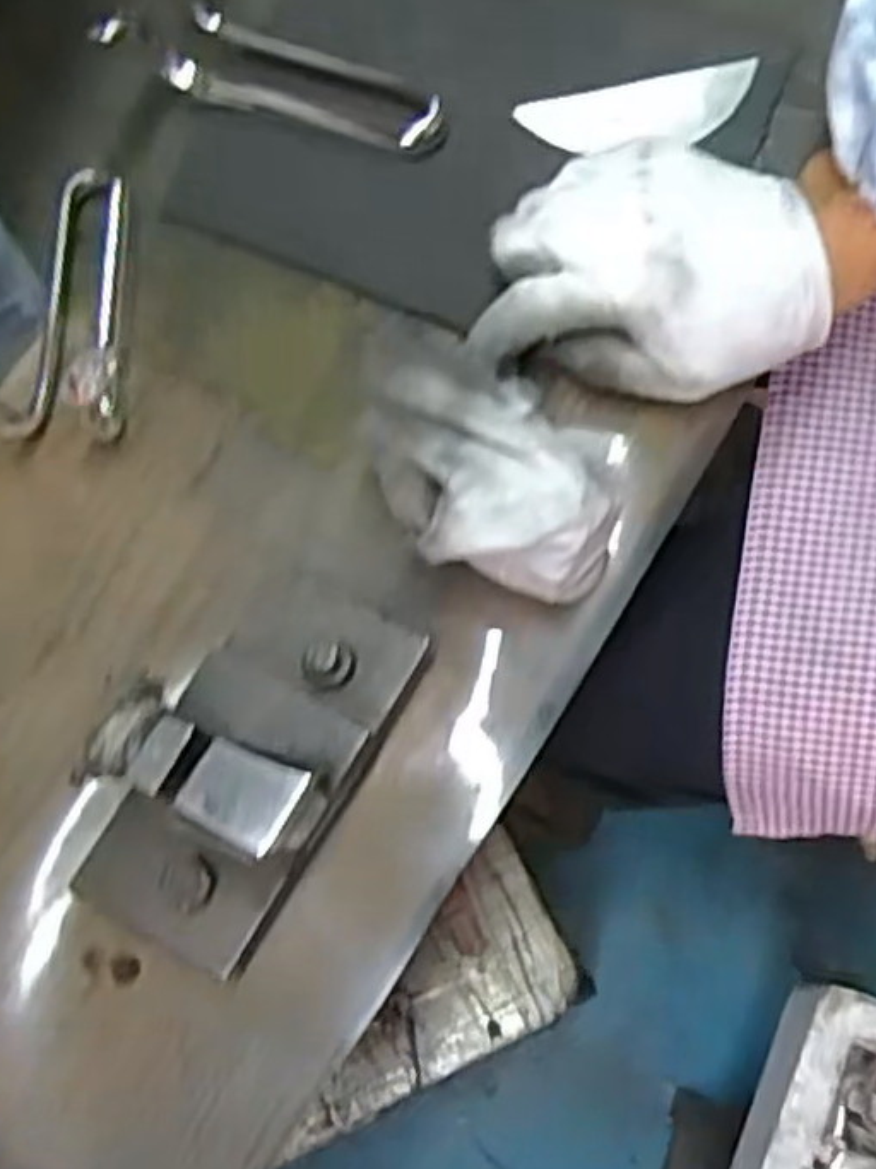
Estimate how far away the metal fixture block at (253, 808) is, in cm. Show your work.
Edges: (337, 599), (128, 933)
Physical span ≈ 12.6 cm
Apparent span = √((337 − 128)² + (933 − 599)²) = 394 px
Focal length ≈ 1120 px
Distance from the camera = focal length × physical span ÷ apparent span = 1120 × 12.6 ÷ 394 = 35.8 cm
